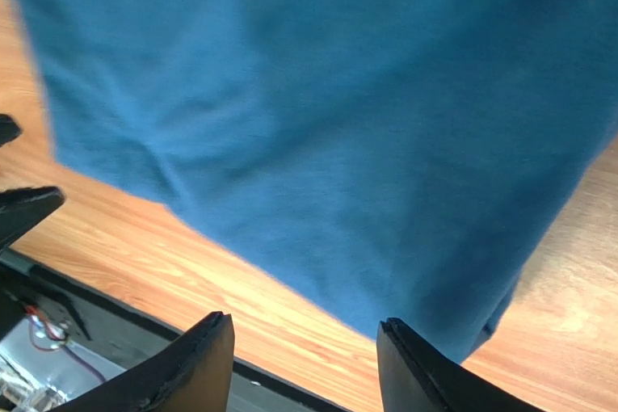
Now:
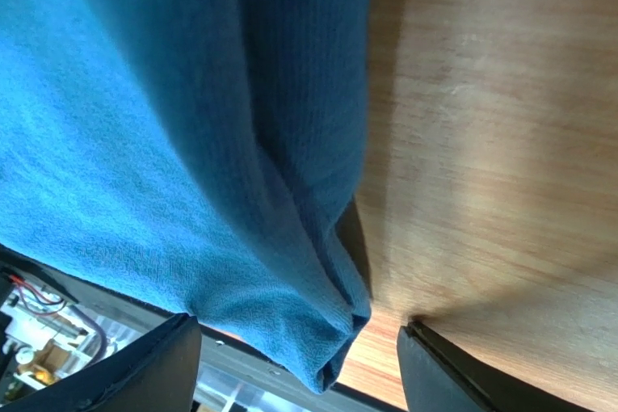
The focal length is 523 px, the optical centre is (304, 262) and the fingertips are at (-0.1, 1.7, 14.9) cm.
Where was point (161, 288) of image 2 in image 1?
[321, 292]
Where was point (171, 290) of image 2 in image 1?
[329, 295]
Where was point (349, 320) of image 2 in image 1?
[481, 324]
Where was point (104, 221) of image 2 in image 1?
[306, 225]
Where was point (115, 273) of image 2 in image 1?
[284, 273]
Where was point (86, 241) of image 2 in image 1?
[275, 243]
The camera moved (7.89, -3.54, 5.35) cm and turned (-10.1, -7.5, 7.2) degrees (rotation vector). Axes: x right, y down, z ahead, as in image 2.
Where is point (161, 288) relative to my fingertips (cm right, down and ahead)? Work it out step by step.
Same point in image 1: (321, 292)
Lens distortion: small
With the camera's turn undone = (321, 292) rotated by (10.1, 7.5, -7.2) degrees = (388, 193)
Disparity in x = 388 - 161 = 227 px
Pixels from centre = 388 - 304 = 84 px
Depth = (focal length × move right - pixels from centre × move ahead) / disparity = (523 × 7.89 - 84 × 5.35) / 227 = (4126.47 - 449.4) / 227 = 3677.07 / 227 = 16.2 cm
Right of the camera = (x - centre x) × depth / focal length = (161 - 304) × 16.2 / 523 = -4.4 cm
Down from the camera = (y - centre y) × depth / focal length = (288 - 262) × 16.2 / 523 = 0.8 cm
Offset = (right, down, depth) - fingertips = (-4.4, 0.8, 16.2) - (-0.1, 1.7, 14.9) = (-4.3, -0.9, 1.3) cm
Between the fingers? maybe
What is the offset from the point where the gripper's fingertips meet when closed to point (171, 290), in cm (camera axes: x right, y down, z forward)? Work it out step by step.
Same point in image 1: (329, 295)
Lens distortion: small
With the camera's turn undone = (329, 295) rotated by (10.1, 7.5, -7.2) degrees = (397, 195)
Disparity in x = 397 - 171 = 226 px
Pixels from centre = 397 - 304 = 93 px
Depth = (focal length × move right - pixels from centre × move ahead) / disparity = (523 × 7.89 - 93 × 5.35) / 226 = (4126.47 - 497.55) / 226 = 3628.92 / 226 = 16.1 cm
Right of the camera = (x - centre x) × depth / focal length = (171 - 304) × 16.1 / 523 = -4.1 cm
Down from the camera = (y - centre y) × depth / focal length = (290 - 262) × 16.1 / 523 = 0.9 cm
Offset = (right, down, depth) - fingertips = (-4.1, 0.9, 16.1) - (-0.1, 1.7, 14.9) = (-4.0, -0.8, 1.2) cm
Between the fingers? maybe
